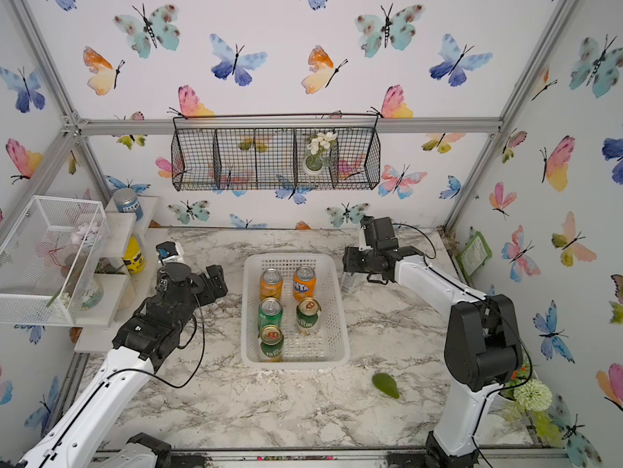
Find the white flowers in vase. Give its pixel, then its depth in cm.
(313, 163), 97.4 cm
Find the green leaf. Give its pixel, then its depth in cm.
(383, 380), 87.8 cm
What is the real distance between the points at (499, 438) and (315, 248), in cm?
70.3
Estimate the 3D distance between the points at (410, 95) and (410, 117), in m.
0.063
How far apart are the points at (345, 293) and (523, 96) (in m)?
0.685
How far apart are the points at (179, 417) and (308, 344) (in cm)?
37.8
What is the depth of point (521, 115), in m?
0.914
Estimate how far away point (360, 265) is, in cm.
86.9
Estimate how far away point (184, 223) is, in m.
1.252
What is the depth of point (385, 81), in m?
0.892
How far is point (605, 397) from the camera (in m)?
0.680
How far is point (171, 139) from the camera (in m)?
0.916
